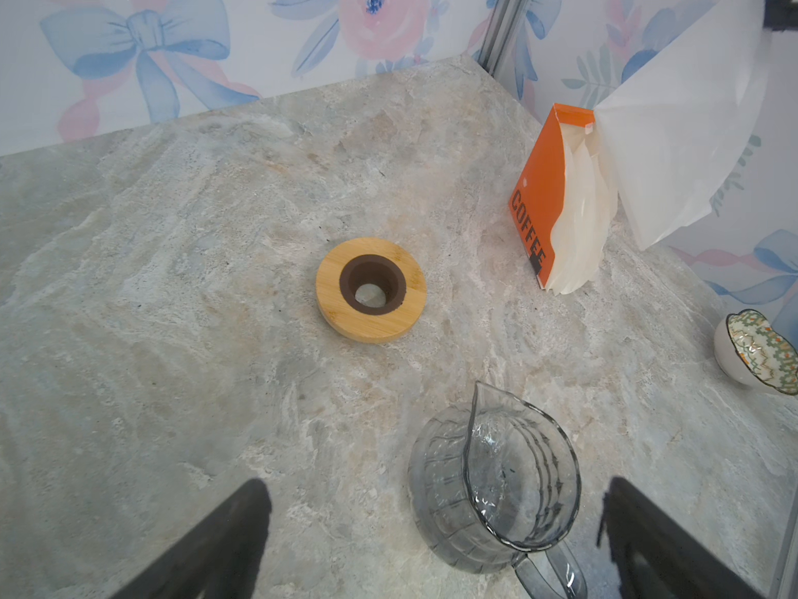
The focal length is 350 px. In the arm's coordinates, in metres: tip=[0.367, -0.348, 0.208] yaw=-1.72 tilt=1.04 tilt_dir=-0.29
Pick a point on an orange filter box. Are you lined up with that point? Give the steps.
Orange filter box: pixel (536, 201)
Going straight down, the gripper lands at: (369, 518)
Offset right in the image ~ 0.152 m
Offset up in the image ~ 0.286 m
Image right, in the arm's axes = (cos(yaw), sin(yaw)) = (cos(-1.72), sin(-1.72)) = (-0.149, -0.989)
Image up, in the arm's axes = (-sin(yaw), cos(yaw)) = (0.989, -0.149)
Move = offset right * image right + offset up * image up = 0.152 * (-0.149, -0.989) + 0.286 * (0.989, -0.149) = (0.260, -0.193) m
New position = tip + move = (0.367, -0.348) + (0.260, -0.193) = (0.627, -0.541) m
Distance to move = sqrt(0.260**2 + (-0.193)**2) = 0.324 m
Lined up (within 0.02 m)? 0.324 >= 0.02, so no
